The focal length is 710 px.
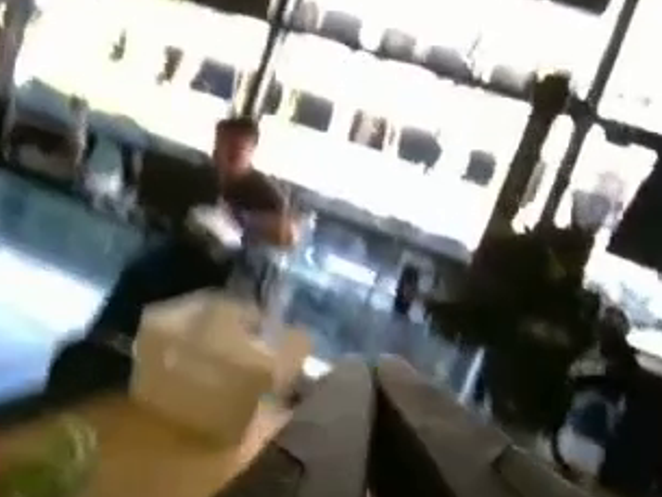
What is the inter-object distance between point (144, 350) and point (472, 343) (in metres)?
0.293

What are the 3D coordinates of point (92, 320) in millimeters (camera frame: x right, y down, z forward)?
(-927, 278, 2674)

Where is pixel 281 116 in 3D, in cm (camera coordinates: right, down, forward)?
(-24.3, -62.7, 336.0)

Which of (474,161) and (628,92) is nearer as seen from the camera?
(628,92)

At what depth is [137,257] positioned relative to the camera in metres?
2.700

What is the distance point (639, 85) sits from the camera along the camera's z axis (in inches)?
112.23

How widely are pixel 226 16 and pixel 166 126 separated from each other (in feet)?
2.016

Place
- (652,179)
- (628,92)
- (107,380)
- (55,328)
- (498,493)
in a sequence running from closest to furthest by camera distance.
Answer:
(498,493)
(107,380)
(652,179)
(628,92)
(55,328)

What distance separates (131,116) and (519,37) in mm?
1900

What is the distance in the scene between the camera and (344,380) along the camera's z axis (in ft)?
0.308

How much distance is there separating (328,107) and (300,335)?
261.6cm

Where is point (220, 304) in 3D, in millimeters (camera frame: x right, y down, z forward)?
(-129, 66, 809)

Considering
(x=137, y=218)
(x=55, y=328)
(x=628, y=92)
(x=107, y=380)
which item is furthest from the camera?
(x=55, y=328)

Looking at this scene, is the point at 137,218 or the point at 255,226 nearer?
the point at 137,218

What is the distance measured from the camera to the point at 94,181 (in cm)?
243.3

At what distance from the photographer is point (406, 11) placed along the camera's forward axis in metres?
3.128

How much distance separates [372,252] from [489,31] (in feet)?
3.578

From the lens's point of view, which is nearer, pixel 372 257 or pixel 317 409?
pixel 317 409

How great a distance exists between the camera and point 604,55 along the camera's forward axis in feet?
9.261

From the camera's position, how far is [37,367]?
2667 millimetres

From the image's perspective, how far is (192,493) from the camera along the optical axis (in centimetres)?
52.4

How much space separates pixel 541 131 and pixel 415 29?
203.3 centimetres

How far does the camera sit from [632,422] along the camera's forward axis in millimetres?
1008
